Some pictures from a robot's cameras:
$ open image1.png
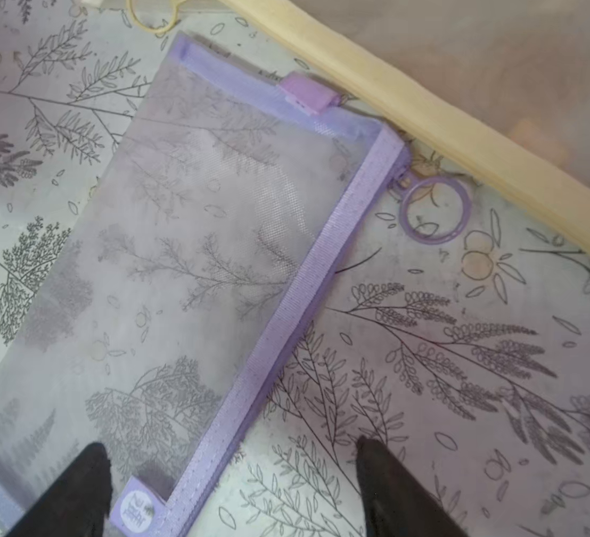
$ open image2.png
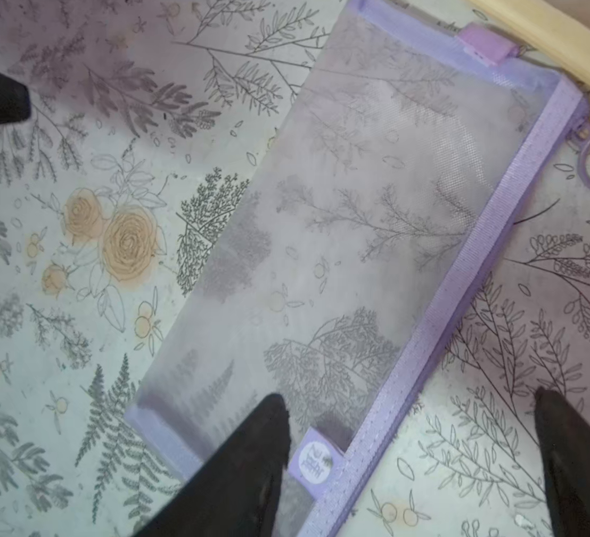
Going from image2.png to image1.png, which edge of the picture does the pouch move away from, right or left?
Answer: right
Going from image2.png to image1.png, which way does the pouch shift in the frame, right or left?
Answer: left
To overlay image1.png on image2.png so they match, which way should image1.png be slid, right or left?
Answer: right
